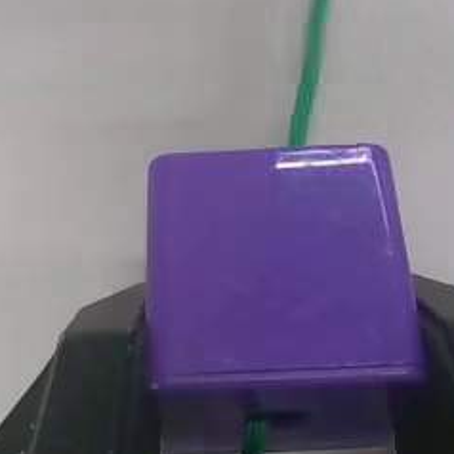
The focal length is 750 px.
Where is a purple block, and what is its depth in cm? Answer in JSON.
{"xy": [283, 281], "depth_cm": 8.0}
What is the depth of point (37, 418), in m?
0.068
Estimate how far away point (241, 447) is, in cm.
9.2
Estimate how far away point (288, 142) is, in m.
0.118
